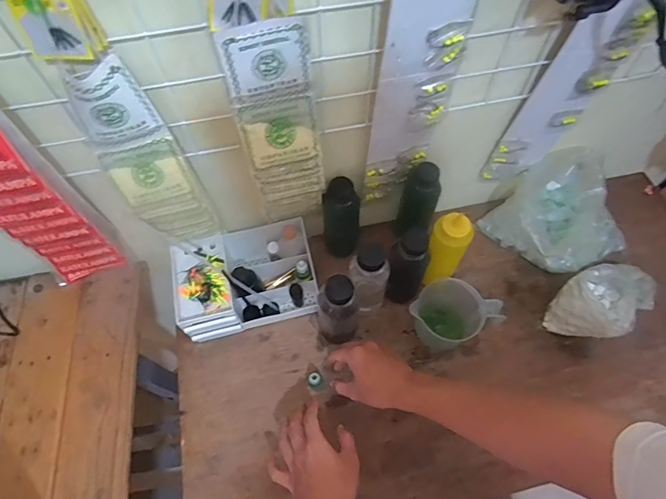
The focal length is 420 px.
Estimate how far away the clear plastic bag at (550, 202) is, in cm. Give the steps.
Edge pixels: (476, 225), (606, 191)
True size ≈ 23.9 cm
Size in the image = √((606 − 476)² + (225 − 191)²) = 134 px
Depth = focal length × true size / size in the image = 420 × 23.9 / 134 = 74.9 cm
